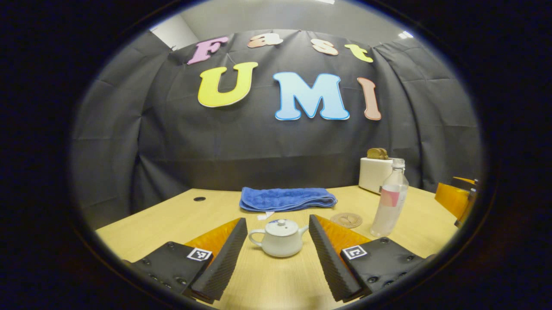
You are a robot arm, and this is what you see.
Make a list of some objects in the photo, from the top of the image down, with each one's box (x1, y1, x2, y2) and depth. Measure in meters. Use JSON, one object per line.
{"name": "yellow letter U", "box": [198, 62, 258, 108], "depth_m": 0.626}
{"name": "blue letter M", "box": [273, 72, 349, 120], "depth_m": 0.620}
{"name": "white toaster", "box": [358, 158, 393, 194], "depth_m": 0.502}
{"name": "blue towel", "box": [239, 187, 337, 212], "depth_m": 0.501}
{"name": "round wooden coaster", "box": [331, 213, 362, 228], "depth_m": 0.321}
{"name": "white teapot", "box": [248, 219, 308, 257], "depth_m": 0.205}

